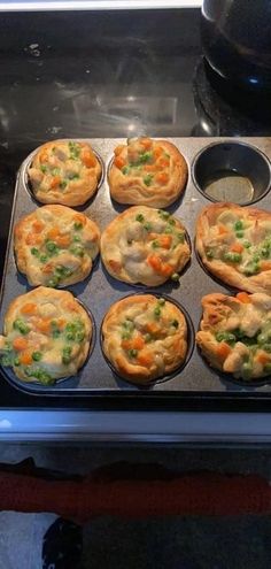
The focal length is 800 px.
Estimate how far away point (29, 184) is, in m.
0.719
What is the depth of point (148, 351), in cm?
62.9
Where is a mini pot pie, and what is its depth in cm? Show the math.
Location: (145, 338)
Edges: (126, 297), (161, 377)
Span in pixels = sqrt((161 - 126)^2 + (377 - 297)^2) = 87 px
Physical span ≈ 7.0 cm
Distance from the camera = focal length * physical span / span in pixels = 800 * 7.0 / 87 = 64.4 cm
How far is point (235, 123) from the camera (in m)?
0.765
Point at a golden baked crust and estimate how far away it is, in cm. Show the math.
Location: (145, 246)
Edges: (101, 245), (188, 247)
Span in pixels = sqrt((188 - 101)^2 + (247 - 245)^2) = 87 px
Physical span ≈ 7.3 cm
Distance from the camera = focal length * physical span / span in pixels = 800 * 7.3 / 87 = 67.1 cm
